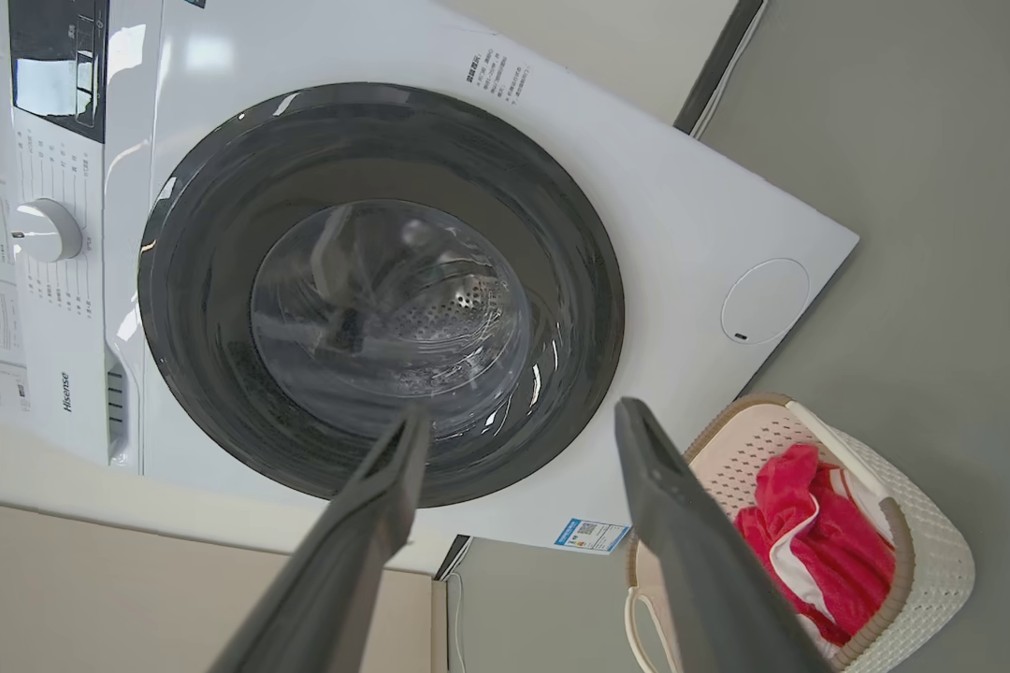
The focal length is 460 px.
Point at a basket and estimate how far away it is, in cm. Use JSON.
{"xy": [764, 423], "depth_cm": 46.5}
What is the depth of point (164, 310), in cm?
43.7
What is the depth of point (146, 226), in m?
0.399
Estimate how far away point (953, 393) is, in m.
0.407
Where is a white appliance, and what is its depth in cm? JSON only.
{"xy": [336, 127], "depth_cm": 36.8}
